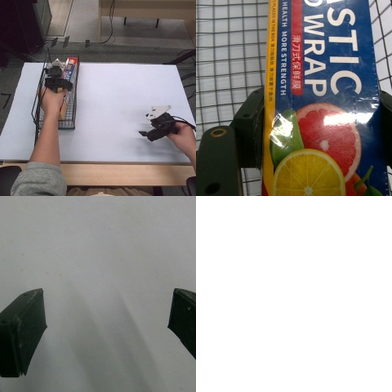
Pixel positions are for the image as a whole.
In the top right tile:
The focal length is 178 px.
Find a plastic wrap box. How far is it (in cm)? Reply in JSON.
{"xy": [323, 102], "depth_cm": 8.1}
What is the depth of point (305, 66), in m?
0.085
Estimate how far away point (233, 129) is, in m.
0.073
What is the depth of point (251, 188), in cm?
15.2
